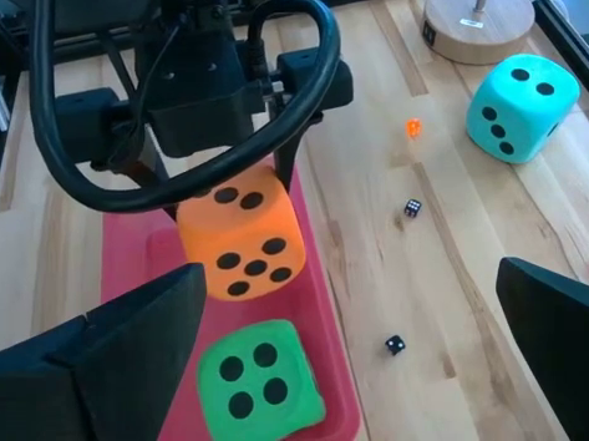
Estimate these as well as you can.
Need the vertical delta between the gripper's pointing axis and the teal die at (521,107) in end-effector coordinates. Reply in plain English.
Nudge it 1.7 cm up.
How should the TCP move, along its own three axes, to reach the green die at (259,388)? Reply in plain English.
Looks like 5.4 cm to the left, 15.6 cm down and 12.6 cm forward.
From fingertips to the pink bin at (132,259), what's the distance? Reply in plain English.
The fingertips are 36.9 cm from the pink bin.
how far left-right is the teal die at (521,107) relative to the hand
Reply in plain English.
It comes to 18.0 cm to the right.
